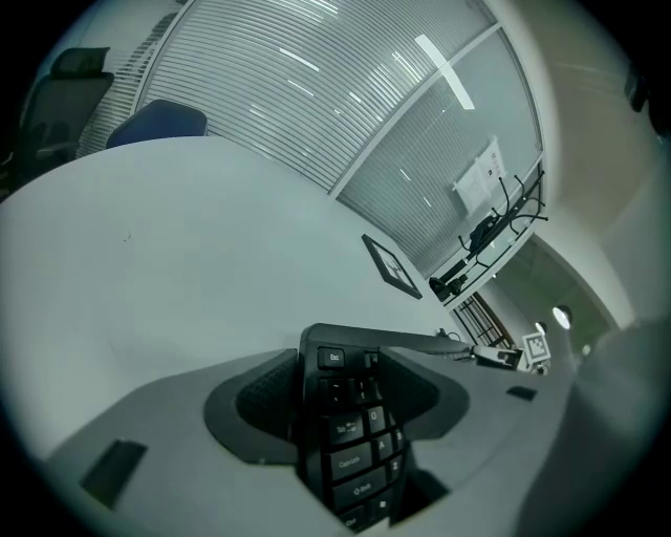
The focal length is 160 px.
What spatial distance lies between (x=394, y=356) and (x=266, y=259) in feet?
0.488

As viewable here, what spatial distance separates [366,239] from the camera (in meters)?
0.453

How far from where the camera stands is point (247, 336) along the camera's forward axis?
0.097 m

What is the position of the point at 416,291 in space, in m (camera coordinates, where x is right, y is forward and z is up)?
(0.215, 0.398, -0.060)

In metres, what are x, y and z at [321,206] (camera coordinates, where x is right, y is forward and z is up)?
(-0.047, 0.454, 0.189)

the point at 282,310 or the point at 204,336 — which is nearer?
the point at 204,336

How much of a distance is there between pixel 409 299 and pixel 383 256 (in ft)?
0.475

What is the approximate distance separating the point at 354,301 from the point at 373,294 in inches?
2.43

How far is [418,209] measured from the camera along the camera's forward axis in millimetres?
834

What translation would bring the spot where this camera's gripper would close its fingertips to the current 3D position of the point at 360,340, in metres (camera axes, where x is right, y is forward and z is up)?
(0.010, 0.008, -0.003)

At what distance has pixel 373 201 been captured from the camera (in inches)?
30.28

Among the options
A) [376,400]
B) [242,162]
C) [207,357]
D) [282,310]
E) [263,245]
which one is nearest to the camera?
[207,357]

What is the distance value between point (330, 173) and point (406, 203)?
1.469ft

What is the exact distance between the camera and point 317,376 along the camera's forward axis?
0.094m

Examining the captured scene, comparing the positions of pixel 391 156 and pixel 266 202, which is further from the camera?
pixel 391 156

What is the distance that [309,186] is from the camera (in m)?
0.585

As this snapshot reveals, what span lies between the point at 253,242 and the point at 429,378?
0.193 metres

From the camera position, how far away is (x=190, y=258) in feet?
0.336

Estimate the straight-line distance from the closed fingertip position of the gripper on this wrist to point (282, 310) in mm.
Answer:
61

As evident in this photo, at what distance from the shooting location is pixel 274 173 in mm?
419

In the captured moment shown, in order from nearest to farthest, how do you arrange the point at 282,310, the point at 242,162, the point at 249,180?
the point at 282,310 < the point at 249,180 < the point at 242,162

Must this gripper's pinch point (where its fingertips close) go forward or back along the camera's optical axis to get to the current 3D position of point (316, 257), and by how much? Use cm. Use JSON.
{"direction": "forward", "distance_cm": 11.9}

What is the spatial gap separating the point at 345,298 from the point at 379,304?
0.073 m

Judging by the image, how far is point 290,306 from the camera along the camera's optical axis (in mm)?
140

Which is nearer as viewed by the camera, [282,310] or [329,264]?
[282,310]

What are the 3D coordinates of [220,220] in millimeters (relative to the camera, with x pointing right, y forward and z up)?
(-134, 153, 55)

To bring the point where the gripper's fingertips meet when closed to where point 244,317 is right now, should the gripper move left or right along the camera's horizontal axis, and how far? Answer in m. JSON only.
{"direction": "left", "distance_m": 0.077}
